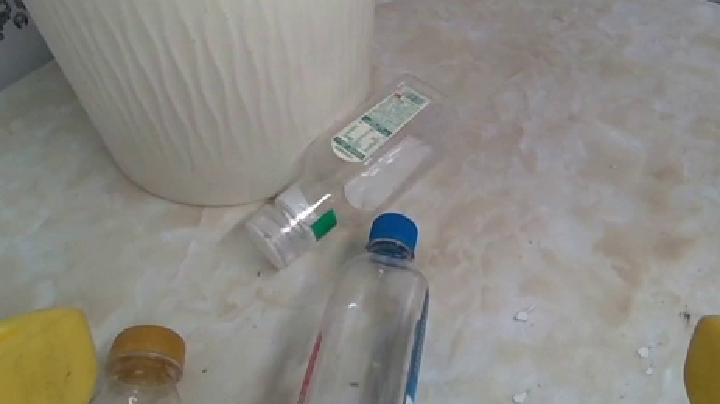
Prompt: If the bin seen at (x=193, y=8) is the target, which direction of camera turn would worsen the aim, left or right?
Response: Right

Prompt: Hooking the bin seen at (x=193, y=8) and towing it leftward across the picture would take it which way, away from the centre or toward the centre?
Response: Away from the centre

